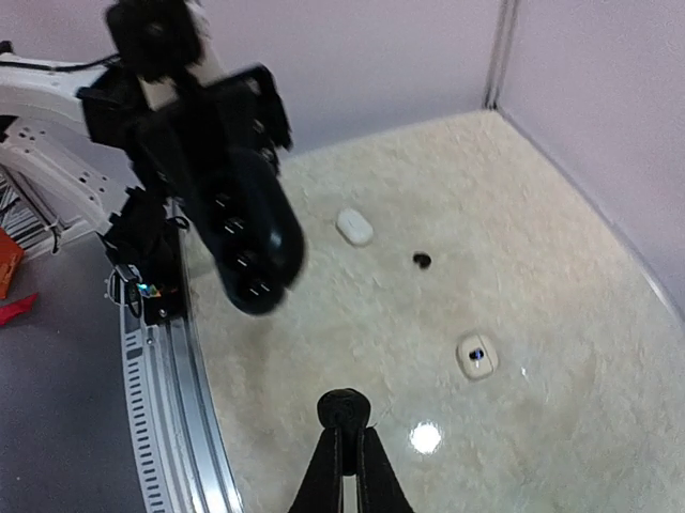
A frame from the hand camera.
Let me know the depth of the small black bean-shaped earbud at (345, 407). [centimeters] A rough figure will do. Reply in plain English.
The depth of the small black bean-shaped earbud at (345, 407) is 10 centimeters.

Looking at this photo, is the point at (513, 277) farther from the camera than the point at (549, 445)?
Yes.

So how far away from us is the point at (221, 366) in this picture (centimeters)? A rough figure will do. Reply in plain English.
Along the camera's viewing axis, the point at (221, 366) is 45 centimeters out.

How far is the small black bean-shaped earbud at (345, 407) from the point at (380, 294) (centimeters)? A rough figure will do. Reply in plain English.
The distance of the small black bean-shaped earbud at (345, 407) from the point at (380, 294) is about 40 centimeters.

Need depth of the point at (595, 363) from the camera. [centimeters] A rough figure will do. Reply in plain English.
The range from the camera to the point at (595, 363) is 41 centimeters.

How far from the camera would you say the point at (31, 323) is (centimeters)? A rough figure will do. Reply in plain English.
The image puts the point at (31, 323) at a depth of 49 centimeters.

